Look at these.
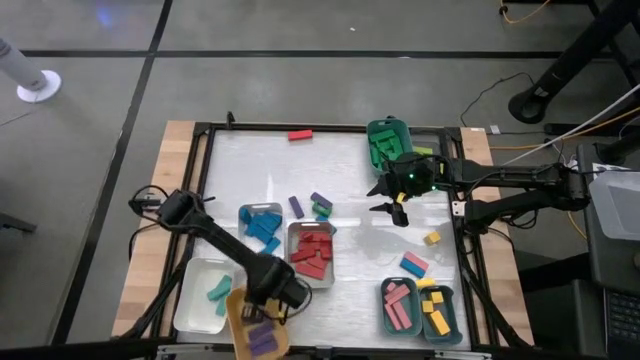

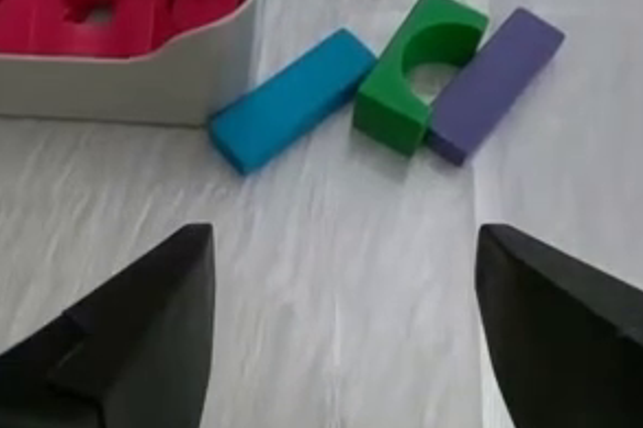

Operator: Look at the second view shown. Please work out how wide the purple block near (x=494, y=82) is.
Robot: 25 mm
